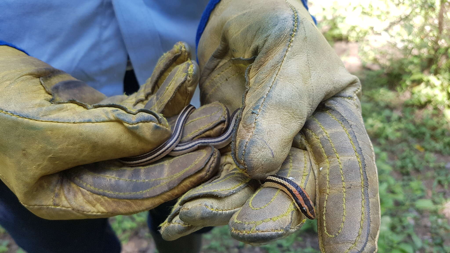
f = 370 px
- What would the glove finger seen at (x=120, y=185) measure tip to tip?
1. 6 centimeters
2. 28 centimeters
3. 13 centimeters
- 3.
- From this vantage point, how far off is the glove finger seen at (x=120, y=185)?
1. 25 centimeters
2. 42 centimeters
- 1.
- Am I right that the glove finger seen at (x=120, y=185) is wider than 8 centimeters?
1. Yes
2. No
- 2.
